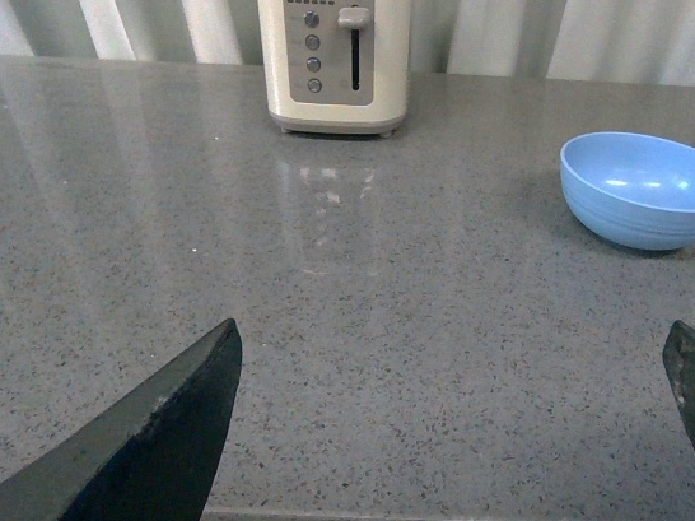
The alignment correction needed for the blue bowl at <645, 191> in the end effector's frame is 204 millimetres to the right and 120 millimetres down.
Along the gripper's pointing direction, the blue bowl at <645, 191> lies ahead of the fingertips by 319 millimetres.
